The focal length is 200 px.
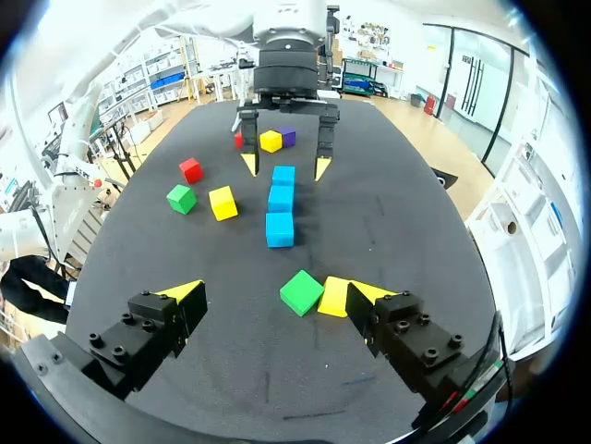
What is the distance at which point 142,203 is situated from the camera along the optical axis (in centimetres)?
28.7

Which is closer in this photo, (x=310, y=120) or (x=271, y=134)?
(x=271, y=134)

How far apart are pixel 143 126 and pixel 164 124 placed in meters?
0.440

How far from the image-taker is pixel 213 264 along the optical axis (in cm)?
21.7

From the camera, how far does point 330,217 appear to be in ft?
0.843

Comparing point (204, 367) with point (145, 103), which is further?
point (145, 103)

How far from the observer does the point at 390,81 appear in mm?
3368

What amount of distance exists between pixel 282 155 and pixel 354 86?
4296 millimetres

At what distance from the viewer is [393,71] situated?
313.9 cm

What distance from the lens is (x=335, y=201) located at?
0.277m

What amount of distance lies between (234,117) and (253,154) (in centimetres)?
31.5

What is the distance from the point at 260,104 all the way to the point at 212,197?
139mm

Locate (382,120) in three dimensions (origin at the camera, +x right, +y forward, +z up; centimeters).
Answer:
(30.4, 48.7, 28.8)

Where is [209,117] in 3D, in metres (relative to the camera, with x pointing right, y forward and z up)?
(-0.226, 0.516, 0.299)

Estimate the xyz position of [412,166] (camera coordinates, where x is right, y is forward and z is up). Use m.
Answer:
(0.273, 0.337, 0.102)

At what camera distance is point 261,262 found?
0.717ft

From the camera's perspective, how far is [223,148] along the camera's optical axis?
0.383m

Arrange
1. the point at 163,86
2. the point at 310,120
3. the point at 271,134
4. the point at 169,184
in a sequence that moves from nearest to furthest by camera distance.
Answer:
the point at 169,184 < the point at 271,134 < the point at 310,120 < the point at 163,86

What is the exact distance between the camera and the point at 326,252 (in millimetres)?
224

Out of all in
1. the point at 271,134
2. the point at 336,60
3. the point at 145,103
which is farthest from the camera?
the point at 145,103

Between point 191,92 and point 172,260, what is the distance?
14.354 feet

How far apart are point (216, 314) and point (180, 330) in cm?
12.0

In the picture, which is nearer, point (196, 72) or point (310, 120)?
point (310, 120)
